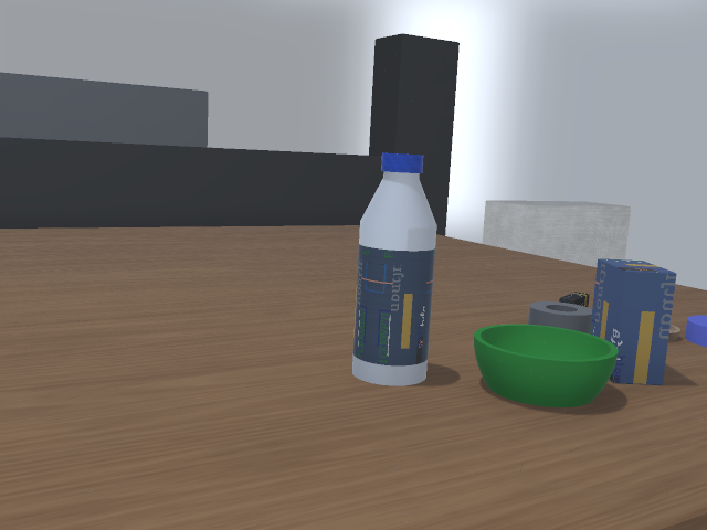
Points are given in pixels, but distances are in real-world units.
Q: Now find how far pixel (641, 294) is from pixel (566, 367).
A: 111 mm
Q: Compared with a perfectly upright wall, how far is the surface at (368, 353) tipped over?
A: 0 degrees
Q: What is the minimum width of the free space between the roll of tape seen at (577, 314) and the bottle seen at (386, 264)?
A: 202 mm
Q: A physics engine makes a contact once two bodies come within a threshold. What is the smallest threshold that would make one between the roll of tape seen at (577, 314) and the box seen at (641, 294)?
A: 93 mm
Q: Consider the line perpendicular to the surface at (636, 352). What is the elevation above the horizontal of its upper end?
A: 0 degrees
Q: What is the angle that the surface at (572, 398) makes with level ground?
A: 62 degrees
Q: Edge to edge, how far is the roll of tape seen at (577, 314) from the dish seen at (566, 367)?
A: 137 mm
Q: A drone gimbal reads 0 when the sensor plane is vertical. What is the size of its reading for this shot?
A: 9 degrees
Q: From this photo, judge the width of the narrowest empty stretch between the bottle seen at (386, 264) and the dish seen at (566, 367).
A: 33 mm
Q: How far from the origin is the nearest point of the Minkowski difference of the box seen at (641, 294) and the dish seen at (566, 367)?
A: 15 mm
